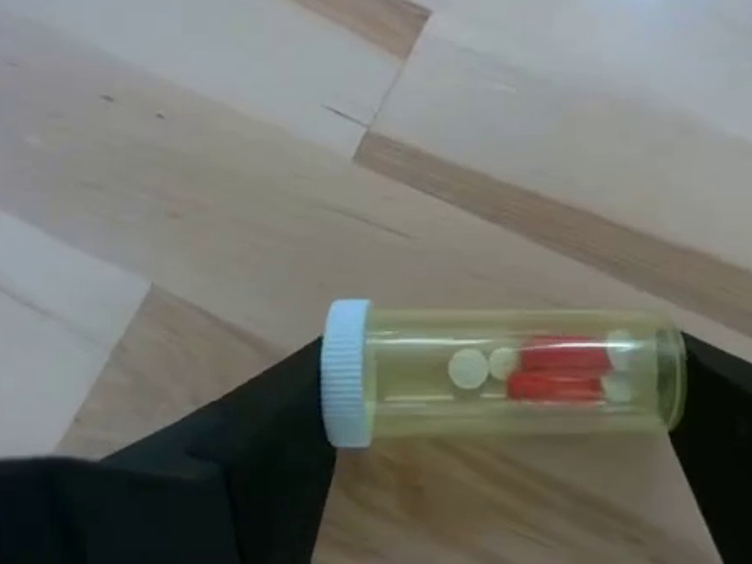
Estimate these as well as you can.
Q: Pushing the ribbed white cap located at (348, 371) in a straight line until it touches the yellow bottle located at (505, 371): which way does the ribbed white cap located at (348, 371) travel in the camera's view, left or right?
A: right
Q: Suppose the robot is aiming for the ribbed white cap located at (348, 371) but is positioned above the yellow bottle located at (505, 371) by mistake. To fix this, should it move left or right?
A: left
